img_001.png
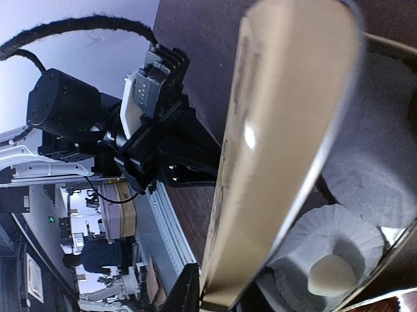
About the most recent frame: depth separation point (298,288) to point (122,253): 244.0 cm
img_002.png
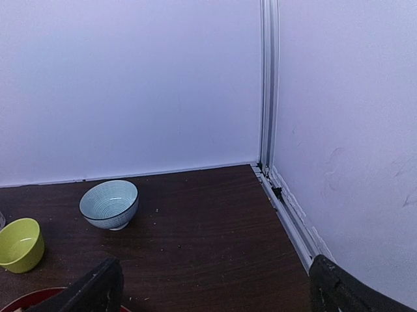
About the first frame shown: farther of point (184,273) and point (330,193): point (330,193)
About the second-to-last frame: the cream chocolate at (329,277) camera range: 11.6 cm
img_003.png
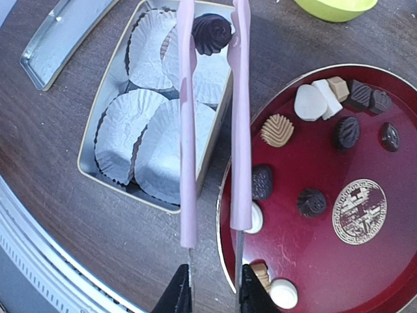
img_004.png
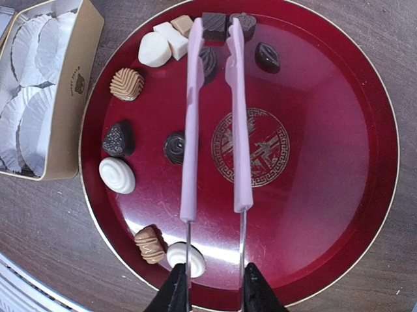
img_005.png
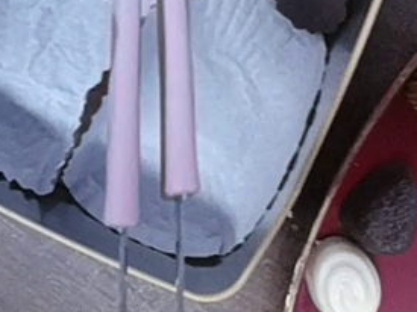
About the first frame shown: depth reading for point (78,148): 24.4 cm
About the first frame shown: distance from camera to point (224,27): 23.4 cm
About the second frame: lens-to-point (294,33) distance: 34.8 cm
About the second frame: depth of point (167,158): 54.7 cm
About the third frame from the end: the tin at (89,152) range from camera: 19.7 cm
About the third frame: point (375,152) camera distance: 19.1 cm
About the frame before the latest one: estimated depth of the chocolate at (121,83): 17.8 cm
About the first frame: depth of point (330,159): 13.3 cm
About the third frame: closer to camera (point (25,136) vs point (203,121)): point (203,121)
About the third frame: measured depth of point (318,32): 20.8 cm
